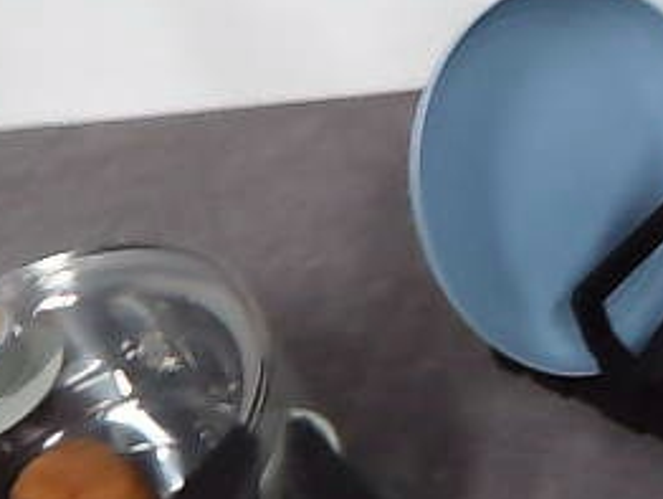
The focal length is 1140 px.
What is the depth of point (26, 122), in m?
1.12
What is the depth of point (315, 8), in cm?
90.4
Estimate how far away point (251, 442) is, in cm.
10.7
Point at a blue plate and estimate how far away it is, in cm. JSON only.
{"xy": [575, 102], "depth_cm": 59.7}
